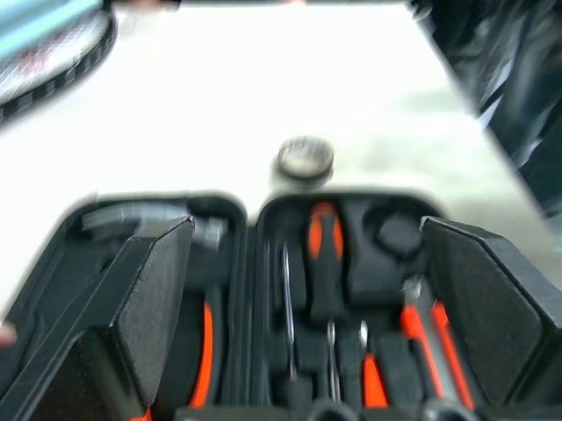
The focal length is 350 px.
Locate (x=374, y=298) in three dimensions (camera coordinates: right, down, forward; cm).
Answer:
(5.3, 5.3, 20.8)

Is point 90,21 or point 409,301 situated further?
point 90,21

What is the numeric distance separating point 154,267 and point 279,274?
5.85 inches

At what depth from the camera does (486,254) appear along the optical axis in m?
0.073

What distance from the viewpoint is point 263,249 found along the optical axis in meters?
0.225

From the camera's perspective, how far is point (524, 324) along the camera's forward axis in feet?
0.202

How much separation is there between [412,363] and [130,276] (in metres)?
0.170

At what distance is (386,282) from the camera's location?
21.5 centimetres

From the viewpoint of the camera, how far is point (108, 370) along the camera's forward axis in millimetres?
60

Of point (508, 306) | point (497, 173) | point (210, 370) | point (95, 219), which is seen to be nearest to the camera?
point (508, 306)

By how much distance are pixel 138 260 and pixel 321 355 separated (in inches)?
5.67

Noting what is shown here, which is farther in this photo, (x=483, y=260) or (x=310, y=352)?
(x=310, y=352)

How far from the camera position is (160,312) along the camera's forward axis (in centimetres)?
7.5

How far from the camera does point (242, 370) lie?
6.88 inches

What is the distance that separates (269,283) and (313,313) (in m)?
0.032

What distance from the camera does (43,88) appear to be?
1.192ft

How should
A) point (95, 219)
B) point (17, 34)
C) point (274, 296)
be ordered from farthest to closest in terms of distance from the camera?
point (17, 34)
point (95, 219)
point (274, 296)

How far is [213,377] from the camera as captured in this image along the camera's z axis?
0.174 metres

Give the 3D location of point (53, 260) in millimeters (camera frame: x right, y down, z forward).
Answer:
(-149, 32, 218)

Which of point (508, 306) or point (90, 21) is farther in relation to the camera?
point (90, 21)

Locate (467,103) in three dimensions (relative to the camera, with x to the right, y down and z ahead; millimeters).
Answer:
(197, -117, 375)

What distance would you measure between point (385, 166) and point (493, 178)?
0.095 m
